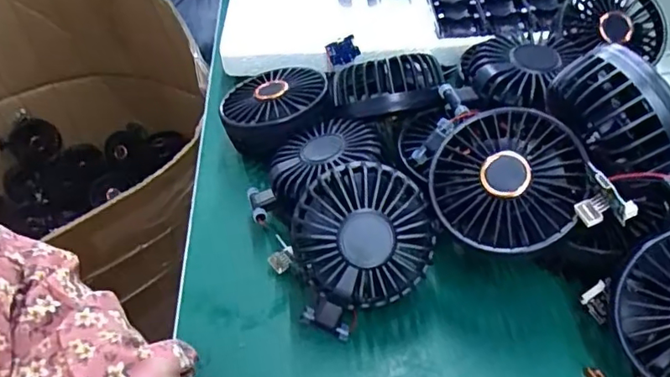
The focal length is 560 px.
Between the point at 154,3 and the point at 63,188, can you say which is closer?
the point at 154,3

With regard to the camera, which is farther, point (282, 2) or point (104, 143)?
point (104, 143)

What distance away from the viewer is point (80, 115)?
1402mm

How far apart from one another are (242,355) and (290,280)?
0.060 metres

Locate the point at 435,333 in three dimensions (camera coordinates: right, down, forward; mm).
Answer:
(62, 89, 347)

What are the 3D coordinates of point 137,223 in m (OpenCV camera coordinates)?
(-0.213, 0.038, 0.607)

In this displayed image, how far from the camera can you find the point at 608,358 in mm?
323

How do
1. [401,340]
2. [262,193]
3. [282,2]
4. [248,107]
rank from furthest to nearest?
1. [282,2]
2. [248,107]
3. [262,193]
4. [401,340]

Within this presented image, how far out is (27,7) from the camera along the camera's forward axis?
1256 millimetres

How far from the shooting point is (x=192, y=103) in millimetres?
1303

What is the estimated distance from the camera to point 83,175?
1.315 m

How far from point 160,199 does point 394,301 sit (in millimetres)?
343

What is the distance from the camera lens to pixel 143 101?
1.356m

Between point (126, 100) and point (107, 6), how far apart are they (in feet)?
0.801

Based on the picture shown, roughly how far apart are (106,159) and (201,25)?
393 mm

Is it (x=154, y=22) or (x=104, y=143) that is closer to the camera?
(x=154, y=22)

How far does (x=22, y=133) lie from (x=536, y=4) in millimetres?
1164

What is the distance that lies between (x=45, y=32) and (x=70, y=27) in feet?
0.205

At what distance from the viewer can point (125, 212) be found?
1.954ft

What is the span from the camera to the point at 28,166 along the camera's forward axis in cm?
128.5

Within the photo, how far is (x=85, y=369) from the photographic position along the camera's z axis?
0.867 ft

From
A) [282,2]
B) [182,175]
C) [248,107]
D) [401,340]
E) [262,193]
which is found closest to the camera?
[401,340]

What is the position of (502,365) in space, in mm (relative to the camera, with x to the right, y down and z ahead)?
(97, 103, 328)
